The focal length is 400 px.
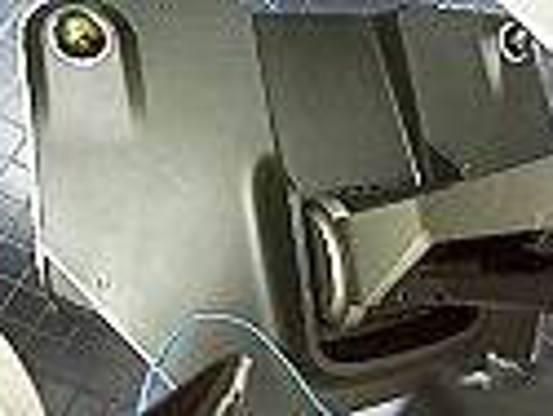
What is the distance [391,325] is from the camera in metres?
0.45

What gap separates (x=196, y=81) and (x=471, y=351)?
425mm

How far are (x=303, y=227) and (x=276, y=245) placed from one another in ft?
0.11

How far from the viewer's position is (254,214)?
400mm

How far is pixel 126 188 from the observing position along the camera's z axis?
381 mm

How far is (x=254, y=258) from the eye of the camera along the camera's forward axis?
0.39 m

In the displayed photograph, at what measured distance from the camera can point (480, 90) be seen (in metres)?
0.51

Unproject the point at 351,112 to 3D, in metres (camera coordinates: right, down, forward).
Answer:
(0.095, -0.119, 0.494)

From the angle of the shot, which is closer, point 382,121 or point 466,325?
point 466,325

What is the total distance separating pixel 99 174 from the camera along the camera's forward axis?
37.8 cm

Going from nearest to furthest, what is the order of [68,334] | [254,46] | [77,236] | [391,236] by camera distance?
[391,236] < [77,236] < [254,46] < [68,334]

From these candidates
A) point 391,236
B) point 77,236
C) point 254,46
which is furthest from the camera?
point 254,46

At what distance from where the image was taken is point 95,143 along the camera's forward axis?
38.3cm

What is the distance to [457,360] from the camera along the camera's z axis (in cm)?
43.0

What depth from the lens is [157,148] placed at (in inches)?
15.63

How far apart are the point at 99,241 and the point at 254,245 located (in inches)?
5.52

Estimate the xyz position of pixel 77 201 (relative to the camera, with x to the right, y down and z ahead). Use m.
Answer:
(-0.179, -0.006, 0.368)

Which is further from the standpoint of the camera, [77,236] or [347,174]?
[347,174]

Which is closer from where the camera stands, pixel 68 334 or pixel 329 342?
pixel 329 342

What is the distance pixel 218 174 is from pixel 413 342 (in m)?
0.27

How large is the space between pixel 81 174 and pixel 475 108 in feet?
1.52

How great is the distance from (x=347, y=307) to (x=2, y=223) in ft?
1.80

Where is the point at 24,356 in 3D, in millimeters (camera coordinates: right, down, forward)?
(-378, 224, 610)
